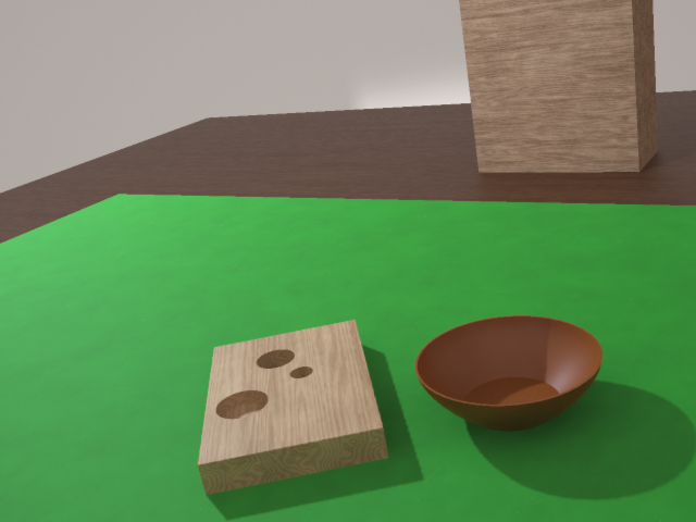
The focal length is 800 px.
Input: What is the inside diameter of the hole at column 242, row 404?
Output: 49 mm.
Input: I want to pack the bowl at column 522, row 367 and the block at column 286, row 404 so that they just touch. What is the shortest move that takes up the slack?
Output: 41 mm.
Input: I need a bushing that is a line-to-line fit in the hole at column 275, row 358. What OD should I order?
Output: 39 mm.
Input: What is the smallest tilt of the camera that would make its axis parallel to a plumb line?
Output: 70°.
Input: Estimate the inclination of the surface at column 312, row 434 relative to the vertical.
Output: 90°.
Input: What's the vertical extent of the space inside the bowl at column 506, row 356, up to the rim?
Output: 46 mm.
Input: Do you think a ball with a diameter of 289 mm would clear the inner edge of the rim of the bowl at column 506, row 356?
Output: No.
